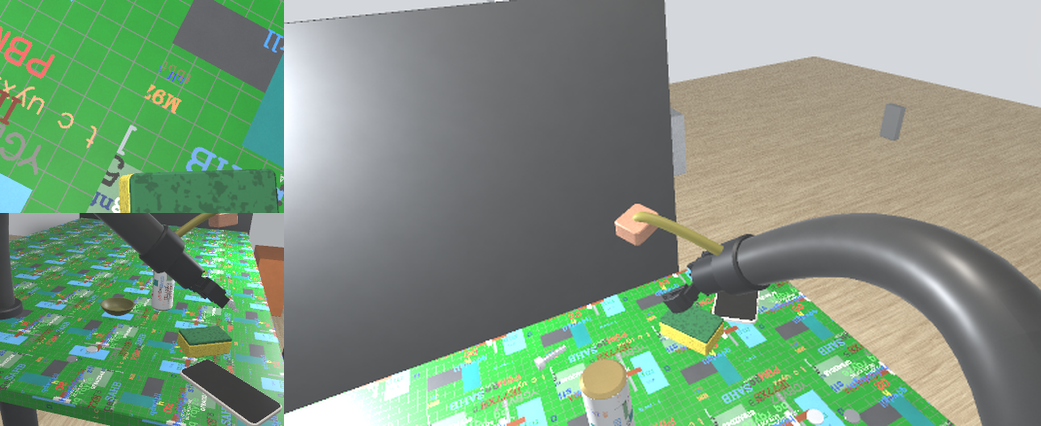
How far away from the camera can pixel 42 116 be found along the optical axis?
220 millimetres

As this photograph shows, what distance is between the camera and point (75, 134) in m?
0.221

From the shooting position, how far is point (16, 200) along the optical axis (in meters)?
0.212

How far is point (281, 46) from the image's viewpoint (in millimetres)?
247

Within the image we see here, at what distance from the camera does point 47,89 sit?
222mm

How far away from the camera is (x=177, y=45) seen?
0.237 m

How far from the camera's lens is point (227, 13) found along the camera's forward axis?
0.244 meters

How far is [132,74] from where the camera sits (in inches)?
9.08
